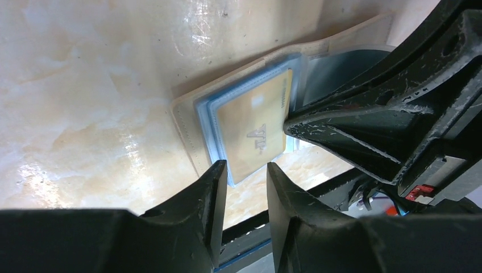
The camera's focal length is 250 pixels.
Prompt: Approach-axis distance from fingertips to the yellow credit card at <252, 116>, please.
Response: 1.2 inches

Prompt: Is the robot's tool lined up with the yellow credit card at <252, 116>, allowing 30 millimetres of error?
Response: yes

